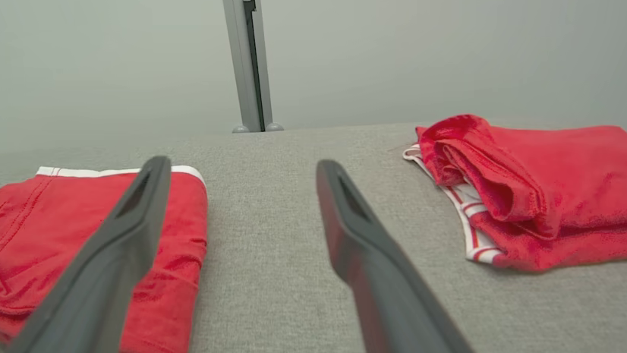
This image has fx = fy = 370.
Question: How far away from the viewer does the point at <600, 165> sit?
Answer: It's about 31.1 cm away.

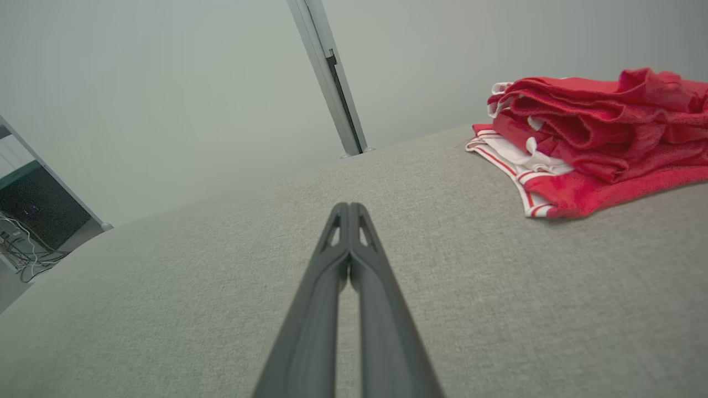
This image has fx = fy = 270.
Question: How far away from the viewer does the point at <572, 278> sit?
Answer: It's about 17.6 cm away.

